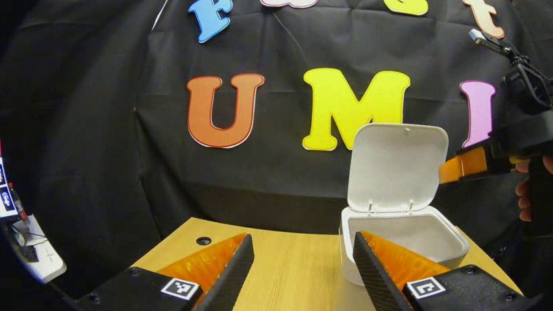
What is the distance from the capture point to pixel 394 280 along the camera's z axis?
7.2 centimetres

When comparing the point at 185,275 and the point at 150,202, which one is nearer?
the point at 185,275

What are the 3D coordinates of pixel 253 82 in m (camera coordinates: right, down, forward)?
(-0.078, -0.256, 0.632)

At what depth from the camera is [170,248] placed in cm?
57.1

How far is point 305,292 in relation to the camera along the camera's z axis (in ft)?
1.433

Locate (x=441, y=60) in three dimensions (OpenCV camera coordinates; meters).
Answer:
(0.547, -0.370, 0.494)

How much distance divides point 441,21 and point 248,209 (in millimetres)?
1058

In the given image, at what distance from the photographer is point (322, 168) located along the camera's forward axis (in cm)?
64.7

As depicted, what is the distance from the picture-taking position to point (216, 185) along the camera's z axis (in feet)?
2.394

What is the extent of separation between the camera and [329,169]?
25.35 inches

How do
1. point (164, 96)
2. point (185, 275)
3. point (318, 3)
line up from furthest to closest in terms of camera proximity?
point (164, 96)
point (318, 3)
point (185, 275)

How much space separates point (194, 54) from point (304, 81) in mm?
417

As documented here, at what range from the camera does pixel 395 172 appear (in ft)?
1.119

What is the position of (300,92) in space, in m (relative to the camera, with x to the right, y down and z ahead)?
(0.069, -0.213, 0.611)

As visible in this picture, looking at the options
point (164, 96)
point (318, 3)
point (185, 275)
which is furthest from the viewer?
point (164, 96)

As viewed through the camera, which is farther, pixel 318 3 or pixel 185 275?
pixel 318 3

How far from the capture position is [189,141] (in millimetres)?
713

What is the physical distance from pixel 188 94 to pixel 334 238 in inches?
30.23

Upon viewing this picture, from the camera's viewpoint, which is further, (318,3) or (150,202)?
(150,202)

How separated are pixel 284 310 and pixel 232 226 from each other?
425 mm

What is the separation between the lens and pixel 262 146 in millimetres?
668

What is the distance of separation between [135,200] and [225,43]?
768 millimetres

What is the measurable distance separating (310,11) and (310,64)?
0.734ft
